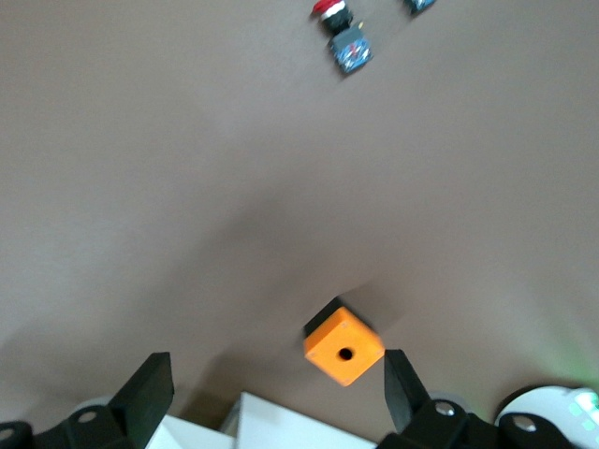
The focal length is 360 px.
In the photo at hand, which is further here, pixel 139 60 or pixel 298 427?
pixel 298 427

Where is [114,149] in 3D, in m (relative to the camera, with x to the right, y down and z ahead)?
(-0.225, -0.092, 0.432)

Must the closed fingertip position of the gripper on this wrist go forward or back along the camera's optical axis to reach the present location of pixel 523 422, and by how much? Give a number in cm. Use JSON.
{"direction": "back", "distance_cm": 6.8}

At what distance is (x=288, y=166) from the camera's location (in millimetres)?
451

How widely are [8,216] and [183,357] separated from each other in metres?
0.294

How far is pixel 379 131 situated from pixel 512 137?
172mm

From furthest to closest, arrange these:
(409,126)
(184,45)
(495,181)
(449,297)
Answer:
(449,297), (495,181), (409,126), (184,45)

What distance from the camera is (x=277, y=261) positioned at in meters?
0.490

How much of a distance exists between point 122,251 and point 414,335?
0.430 meters

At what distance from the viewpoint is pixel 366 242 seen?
48.9 centimetres

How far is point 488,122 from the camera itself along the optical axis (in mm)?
447

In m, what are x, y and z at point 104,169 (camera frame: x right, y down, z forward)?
(-0.241, -0.069, 0.439)

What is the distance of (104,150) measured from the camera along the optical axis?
43.2 cm

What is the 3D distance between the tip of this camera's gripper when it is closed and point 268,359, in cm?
40.2

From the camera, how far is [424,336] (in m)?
0.542

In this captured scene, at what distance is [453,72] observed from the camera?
427mm

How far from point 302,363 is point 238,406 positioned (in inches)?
4.57

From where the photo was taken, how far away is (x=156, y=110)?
0.422 metres

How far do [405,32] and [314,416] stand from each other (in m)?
0.562

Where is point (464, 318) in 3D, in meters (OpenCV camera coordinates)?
(0.243, 0.138, 0.537)

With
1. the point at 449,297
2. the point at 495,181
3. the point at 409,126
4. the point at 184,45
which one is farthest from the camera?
the point at 449,297

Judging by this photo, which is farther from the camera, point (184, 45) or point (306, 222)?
point (306, 222)

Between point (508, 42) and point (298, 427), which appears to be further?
point (298, 427)

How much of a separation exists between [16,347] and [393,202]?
1.844ft

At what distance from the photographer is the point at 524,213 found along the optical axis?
489 millimetres

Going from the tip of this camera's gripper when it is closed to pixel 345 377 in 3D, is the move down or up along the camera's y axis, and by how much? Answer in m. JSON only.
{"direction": "down", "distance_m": 0.142}

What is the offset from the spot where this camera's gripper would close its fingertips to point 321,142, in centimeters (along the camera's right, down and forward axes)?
(3.5, -16.2, 28.0)
